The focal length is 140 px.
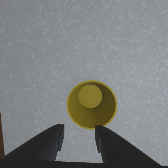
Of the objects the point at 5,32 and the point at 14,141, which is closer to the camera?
the point at 5,32

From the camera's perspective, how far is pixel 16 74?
343 mm

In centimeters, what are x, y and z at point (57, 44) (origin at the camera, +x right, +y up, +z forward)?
(-6.5, 9.6, 33.4)

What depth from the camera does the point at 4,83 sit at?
0.345 metres

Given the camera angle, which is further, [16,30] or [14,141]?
[14,141]

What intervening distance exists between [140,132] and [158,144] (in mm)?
52

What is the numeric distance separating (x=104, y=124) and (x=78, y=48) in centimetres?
18.3

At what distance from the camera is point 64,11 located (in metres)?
0.327

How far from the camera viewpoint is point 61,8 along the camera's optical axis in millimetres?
327

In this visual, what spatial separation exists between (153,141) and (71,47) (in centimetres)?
30.2

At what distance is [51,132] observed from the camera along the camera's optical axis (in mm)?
113

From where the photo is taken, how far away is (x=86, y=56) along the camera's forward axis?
13.24 inches

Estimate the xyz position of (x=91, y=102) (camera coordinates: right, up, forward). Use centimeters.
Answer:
(1.8, -4.5, 34.2)

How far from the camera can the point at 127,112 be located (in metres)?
0.347

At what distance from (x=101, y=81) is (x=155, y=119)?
16.0 centimetres

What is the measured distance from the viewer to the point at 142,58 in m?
0.335
